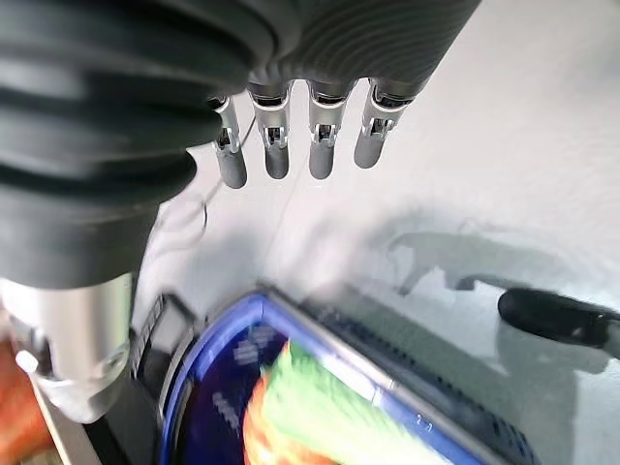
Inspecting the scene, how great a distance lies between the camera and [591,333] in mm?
463

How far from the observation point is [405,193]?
2.117 feet

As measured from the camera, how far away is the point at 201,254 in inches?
34.65

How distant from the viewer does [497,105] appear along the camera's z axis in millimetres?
590

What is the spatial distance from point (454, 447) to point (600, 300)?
420 millimetres

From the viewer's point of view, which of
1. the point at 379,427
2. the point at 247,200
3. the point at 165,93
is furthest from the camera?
the point at 247,200

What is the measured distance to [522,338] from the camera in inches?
20.54

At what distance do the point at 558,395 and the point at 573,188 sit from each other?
34.2cm

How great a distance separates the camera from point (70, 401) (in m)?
0.07

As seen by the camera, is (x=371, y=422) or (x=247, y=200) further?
(x=247, y=200)

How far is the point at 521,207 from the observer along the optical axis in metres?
0.55

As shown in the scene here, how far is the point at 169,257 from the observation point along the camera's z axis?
93.8 cm

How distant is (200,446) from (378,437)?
0.783 ft

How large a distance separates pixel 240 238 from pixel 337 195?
28.7cm

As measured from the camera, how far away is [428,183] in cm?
62.7

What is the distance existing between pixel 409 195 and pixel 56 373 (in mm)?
658

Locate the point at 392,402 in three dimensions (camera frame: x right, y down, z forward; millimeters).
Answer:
(90, 144, 287)

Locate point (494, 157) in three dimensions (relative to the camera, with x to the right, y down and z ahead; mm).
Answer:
(373, -168, 581)

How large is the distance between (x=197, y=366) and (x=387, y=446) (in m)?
0.23

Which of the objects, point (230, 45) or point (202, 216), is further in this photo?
point (202, 216)

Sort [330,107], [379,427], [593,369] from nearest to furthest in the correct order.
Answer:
1. [330,107]
2. [379,427]
3. [593,369]

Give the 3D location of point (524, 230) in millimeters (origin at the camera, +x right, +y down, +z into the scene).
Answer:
(402, -30, 545)
